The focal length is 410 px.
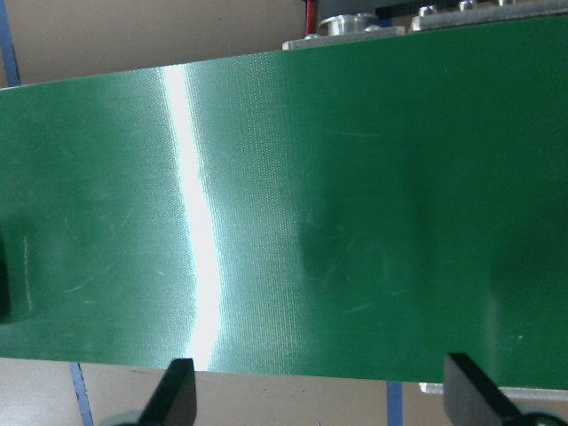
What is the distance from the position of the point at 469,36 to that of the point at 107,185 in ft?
0.551

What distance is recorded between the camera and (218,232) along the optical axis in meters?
0.190

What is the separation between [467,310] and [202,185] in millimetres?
127

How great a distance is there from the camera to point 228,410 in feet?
0.996

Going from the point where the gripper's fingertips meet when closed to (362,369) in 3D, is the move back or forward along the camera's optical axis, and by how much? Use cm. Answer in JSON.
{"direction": "forward", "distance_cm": 2.9}

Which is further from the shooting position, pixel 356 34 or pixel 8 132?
pixel 8 132

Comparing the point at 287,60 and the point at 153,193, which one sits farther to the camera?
the point at 153,193

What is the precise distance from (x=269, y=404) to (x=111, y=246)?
169 mm

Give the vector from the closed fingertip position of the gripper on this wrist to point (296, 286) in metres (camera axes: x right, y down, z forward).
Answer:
(-0.007, -0.025, 0.028)

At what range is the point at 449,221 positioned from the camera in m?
0.167

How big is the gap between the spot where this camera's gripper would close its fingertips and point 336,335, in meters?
0.031

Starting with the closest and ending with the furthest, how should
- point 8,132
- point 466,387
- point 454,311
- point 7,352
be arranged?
point 466,387
point 454,311
point 8,132
point 7,352

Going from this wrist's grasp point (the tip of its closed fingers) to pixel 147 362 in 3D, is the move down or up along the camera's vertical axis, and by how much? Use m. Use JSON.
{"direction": "down", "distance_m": 0.020}

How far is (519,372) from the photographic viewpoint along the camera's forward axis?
17.4 centimetres

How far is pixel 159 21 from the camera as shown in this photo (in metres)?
0.245

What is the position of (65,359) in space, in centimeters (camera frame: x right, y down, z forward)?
(-12.4, 8.3, 22.6)

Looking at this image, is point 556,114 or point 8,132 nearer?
point 556,114

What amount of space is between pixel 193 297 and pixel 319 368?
2.73 inches

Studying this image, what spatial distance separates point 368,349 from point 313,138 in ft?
0.321

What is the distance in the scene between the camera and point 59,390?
0.336m

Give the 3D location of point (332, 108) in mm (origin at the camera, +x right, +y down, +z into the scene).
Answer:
(17, -41, 166)

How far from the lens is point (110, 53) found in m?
0.257

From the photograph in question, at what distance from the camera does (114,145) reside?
7.51 inches

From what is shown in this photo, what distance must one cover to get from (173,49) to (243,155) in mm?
112

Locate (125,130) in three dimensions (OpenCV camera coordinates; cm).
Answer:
(-7.5, -3.7, 18.7)

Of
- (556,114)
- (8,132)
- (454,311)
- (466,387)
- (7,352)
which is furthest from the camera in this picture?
(7,352)

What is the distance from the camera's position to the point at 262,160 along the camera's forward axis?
177 millimetres
